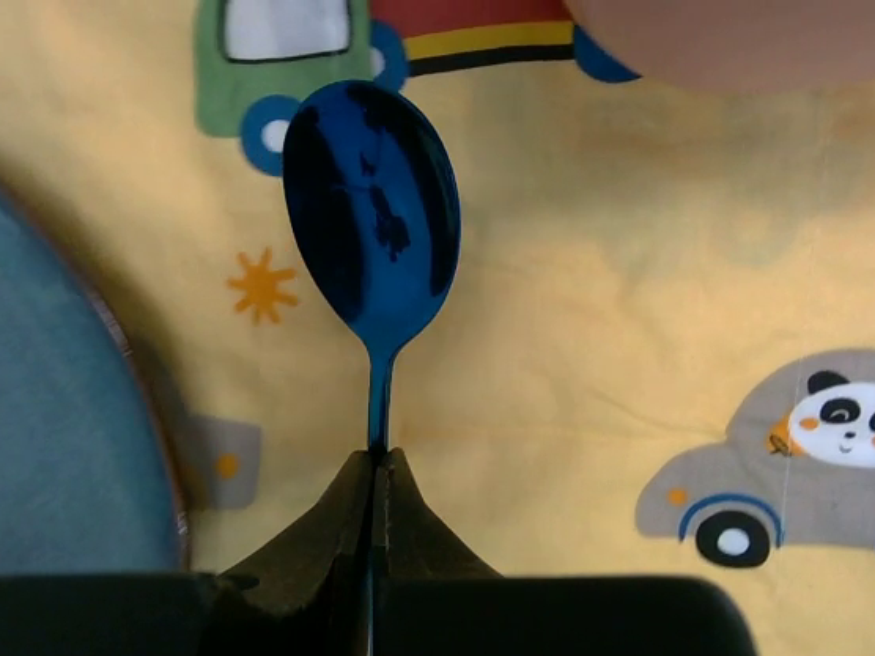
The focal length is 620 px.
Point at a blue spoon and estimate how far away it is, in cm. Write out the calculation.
Pixel: (369, 173)
Edges: (316, 284), (459, 234)
Apparent span = sqrt((459 - 316)**2 + (284 - 234)**2) = 151 px
Real span ~ 3.3 cm
Distance from the camera = focal length * real span / apparent span = 620 * 3.3 / 151 = 13.5 cm
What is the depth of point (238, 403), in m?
0.17
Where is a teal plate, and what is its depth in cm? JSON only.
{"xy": [32, 471], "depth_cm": 17.4}
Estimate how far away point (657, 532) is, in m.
0.16
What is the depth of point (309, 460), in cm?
16.9
